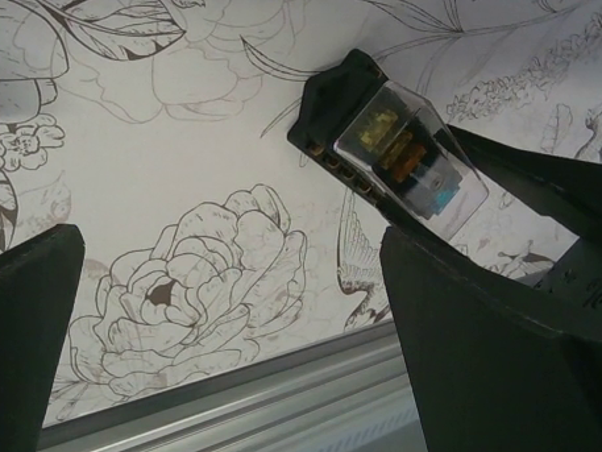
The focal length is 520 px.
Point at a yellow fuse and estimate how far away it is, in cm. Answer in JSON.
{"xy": [381, 121], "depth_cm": 22.4}
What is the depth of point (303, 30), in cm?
21.7
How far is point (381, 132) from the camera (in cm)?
22.5
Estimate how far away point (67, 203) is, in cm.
19.9
